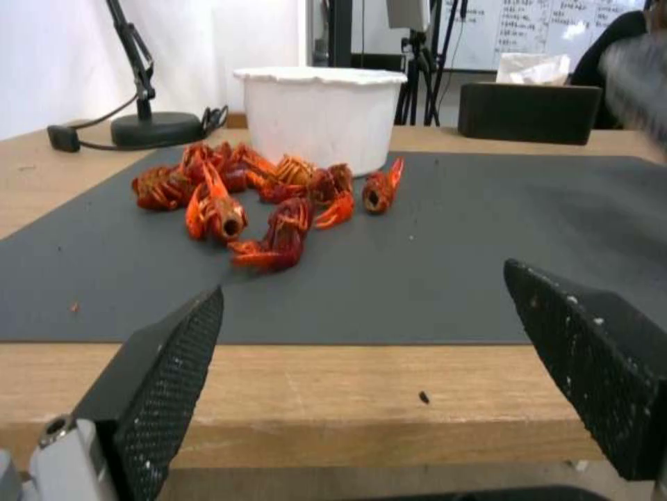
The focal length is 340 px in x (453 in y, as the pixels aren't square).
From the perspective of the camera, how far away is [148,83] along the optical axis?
1.811 feet

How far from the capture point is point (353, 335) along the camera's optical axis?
193 mm

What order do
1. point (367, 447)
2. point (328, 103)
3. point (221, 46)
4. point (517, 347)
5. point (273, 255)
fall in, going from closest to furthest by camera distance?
1. point (367, 447)
2. point (517, 347)
3. point (273, 255)
4. point (328, 103)
5. point (221, 46)

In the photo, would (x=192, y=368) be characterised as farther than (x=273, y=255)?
No

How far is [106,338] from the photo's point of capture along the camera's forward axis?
0.185m

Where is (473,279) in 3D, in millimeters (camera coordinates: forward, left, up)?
(241, -100, -13)

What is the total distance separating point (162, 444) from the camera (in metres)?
0.081

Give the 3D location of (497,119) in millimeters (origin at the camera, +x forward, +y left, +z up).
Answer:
(642, -313, 193)

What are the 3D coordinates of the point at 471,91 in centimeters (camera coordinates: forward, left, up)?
(63.7, -26.2, 23.0)

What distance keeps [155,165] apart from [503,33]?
2.493m

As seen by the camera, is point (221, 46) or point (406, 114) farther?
point (406, 114)

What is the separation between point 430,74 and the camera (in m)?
1.872

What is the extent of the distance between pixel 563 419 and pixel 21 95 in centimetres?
95.9

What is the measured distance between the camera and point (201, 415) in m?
0.150

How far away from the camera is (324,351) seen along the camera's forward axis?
0.602 feet

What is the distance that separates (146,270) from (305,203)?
0.123 metres

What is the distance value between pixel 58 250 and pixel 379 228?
0.258 m

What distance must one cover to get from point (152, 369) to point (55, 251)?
25.0cm

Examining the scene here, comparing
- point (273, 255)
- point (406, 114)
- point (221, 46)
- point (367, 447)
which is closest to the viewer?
point (367, 447)

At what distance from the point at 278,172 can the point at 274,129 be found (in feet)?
0.174

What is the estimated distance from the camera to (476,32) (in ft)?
7.352

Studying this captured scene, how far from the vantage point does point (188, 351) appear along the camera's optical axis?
3.72 inches

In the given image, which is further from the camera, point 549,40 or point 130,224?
point 549,40
